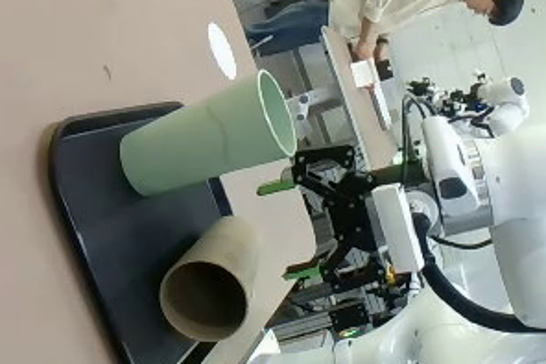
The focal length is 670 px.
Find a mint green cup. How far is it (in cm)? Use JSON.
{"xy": [238, 128], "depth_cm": 58.5}
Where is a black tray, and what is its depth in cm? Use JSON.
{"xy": [128, 235], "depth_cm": 60.9}
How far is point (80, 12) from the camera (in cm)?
62.5
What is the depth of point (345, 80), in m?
2.46
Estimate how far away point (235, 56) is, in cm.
108.1
